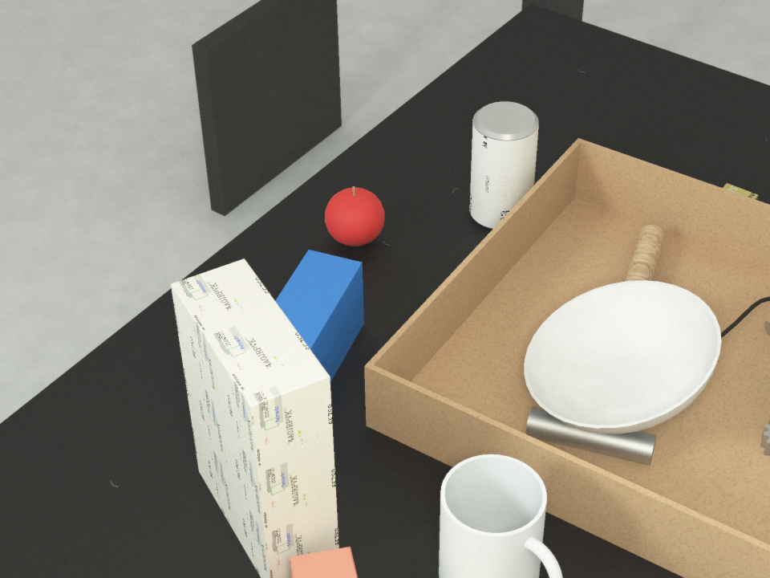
The bowl at x=623, y=356 — depth?
Options: 4.1 ft | 6.0 ft
4.1 ft
Please determine how far apart the bowl at x=623, y=356 and the can at x=501, y=160 are.
Options: 1.7 ft | 0.8 ft
0.8 ft
What's the range from the camera to the box at x=258, y=417?
Options: 4.5 ft | 3.2 ft
3.2 ft
Could you tell me how far apart the box at x=258, y=417 and the surface at x=282, y=295 really are?
Options: 0.6 ft | 1.0 ft | 1.7 ft | 0.3 ft
1.0 ft
